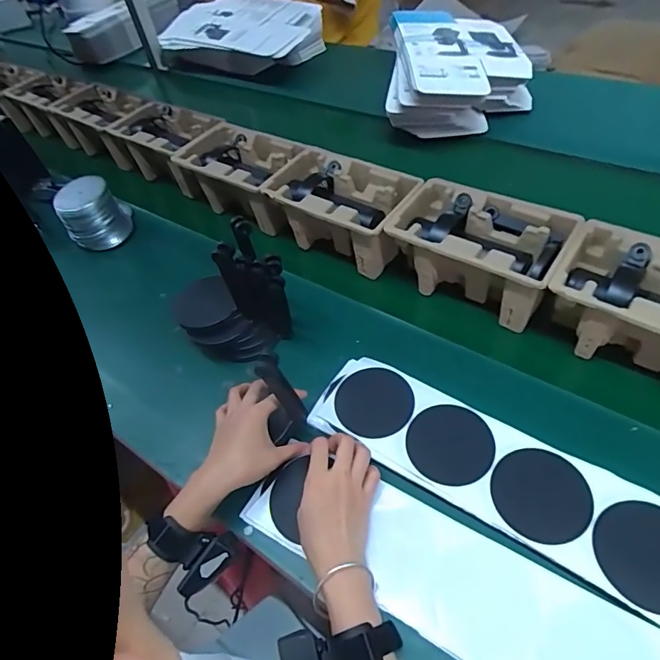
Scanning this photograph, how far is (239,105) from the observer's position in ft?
4.459

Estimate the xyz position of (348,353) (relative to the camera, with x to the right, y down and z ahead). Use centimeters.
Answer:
(2.5, 3.2, 61.9)

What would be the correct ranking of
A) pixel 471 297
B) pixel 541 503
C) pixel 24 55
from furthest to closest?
pixel 24 55
pixel 471 297
pixel 541 503

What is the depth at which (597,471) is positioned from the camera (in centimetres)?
47.3

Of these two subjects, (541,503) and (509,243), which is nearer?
(541,503)

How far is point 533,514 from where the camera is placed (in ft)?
1.486

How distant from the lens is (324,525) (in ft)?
1.409

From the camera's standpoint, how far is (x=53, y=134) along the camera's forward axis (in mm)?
1161

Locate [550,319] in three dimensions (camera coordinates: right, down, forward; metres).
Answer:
(0.298, -0.014, 0.616)

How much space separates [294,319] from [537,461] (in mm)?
366

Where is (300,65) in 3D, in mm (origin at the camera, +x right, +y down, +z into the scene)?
(-84, -754, 1305)

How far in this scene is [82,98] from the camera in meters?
1.051

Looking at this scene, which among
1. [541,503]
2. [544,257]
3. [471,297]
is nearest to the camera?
[541,503]

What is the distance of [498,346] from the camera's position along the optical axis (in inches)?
25.19

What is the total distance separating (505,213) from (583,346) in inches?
8.19

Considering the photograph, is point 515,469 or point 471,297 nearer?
point 515,469

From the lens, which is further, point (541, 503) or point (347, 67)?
point (347, 67)

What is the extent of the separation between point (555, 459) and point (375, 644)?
25.6 centimetres

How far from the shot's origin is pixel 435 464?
49.8cm

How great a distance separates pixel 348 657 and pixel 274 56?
1.279m

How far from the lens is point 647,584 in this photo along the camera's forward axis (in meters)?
0.407

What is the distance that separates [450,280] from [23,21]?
2259 mm

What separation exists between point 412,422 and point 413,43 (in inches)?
34.18
